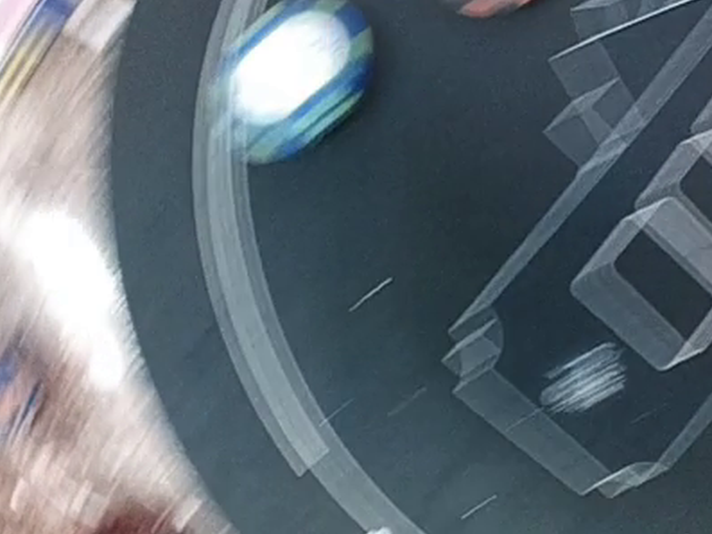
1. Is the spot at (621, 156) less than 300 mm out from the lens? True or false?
True.
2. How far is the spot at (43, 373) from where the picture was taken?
215 mm.
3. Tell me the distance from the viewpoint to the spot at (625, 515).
187 mm.
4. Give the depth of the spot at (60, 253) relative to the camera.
214 mm.
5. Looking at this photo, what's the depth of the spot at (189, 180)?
205 mm.
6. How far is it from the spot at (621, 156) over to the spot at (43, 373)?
224 mm.
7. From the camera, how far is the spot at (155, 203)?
207 mm.
